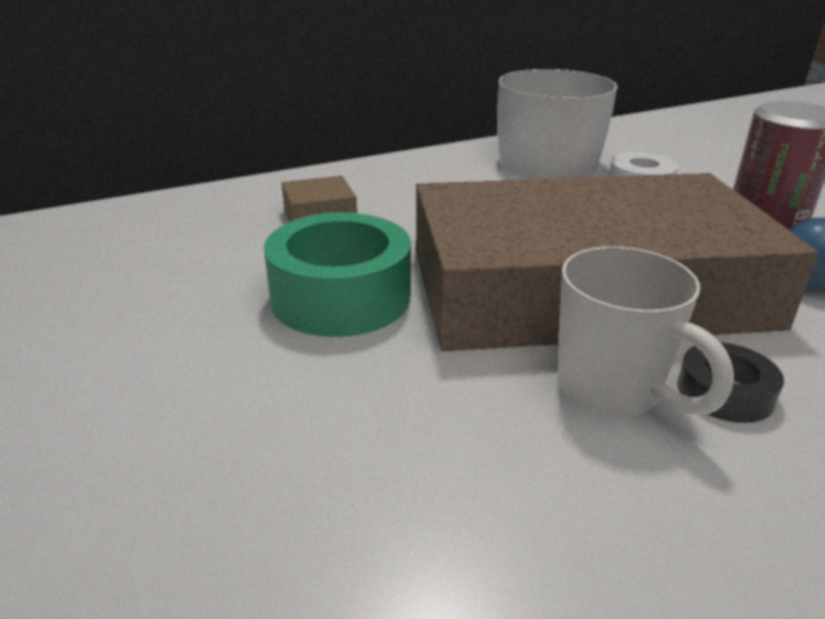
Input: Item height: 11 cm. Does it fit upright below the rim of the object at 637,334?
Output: No.
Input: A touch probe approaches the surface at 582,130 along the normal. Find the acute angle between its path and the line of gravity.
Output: About 87°.
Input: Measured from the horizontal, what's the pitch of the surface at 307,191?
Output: About 0°.
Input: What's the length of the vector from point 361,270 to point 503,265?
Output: About 10 cm.
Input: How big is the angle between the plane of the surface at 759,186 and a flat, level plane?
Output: About 90°.
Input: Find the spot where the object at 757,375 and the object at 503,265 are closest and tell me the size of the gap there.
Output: About 3 cm.
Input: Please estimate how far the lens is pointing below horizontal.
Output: About 32°.
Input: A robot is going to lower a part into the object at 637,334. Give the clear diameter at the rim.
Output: About 7 cm.
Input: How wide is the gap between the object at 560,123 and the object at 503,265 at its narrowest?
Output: About 15 cm.
